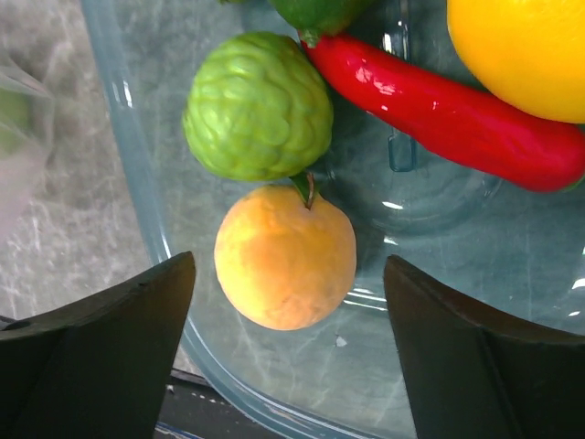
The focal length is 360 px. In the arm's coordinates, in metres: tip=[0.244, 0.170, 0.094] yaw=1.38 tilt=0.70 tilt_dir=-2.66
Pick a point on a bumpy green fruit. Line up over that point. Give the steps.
Bumpy green fruit: pixel (259, 106)
Going straight down, the gripper lands at: (313, 240)
Gap right in the picture ≈ -0.022 m
Gap up in the picture ≈ 0.061 m
Picture right, in the arm's axes = (cos(yaw), sin(yaw)) = (cos(1.38), sin(1.38)) = (0.190, 0.982)
Picture up, in the arm's axes = (-sin(yaw), cos(yaw)) = (-0.982, 0.190)
Move = gap right · picture right + gap up · picture up = -0.022 · (0.190, 0.982) + 0.061 · (-0.982, 0.190) = (-0.064, -0.010) m
New position = tip + move = (0.244, 0.170) + (-0.064, -0.010) = (0.180, 0.160) m
Distance to move = √((-0.064)² + (-0.010)²) = 0.065 m
Lined up before moving (within 0.02 m)? 0.065 ≥ 0.02, so no
